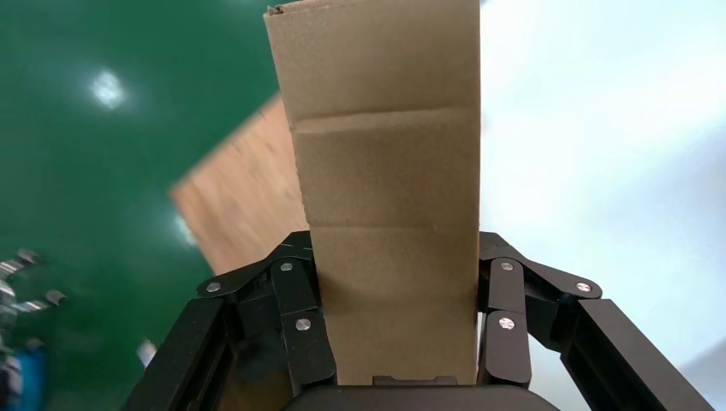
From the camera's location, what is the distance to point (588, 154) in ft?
1.597

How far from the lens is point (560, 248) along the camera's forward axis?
0.498 m

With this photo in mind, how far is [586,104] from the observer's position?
0.483 meters

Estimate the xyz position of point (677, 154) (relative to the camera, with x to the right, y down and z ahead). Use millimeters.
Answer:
(400, -71, 471)

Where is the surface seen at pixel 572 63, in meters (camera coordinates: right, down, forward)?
(0.273, -0.191, 0.483)

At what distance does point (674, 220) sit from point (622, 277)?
0.317ft

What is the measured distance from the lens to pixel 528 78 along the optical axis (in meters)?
0.493

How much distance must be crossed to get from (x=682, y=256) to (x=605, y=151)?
16.8cm

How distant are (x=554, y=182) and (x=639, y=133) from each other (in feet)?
0.395

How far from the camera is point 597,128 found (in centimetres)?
48.3

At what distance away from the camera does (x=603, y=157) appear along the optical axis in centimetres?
48.4

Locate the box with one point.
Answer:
(385, 171)

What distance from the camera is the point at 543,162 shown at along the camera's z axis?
0.496m

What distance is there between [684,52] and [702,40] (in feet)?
0.074

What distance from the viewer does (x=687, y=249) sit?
47.6 cm
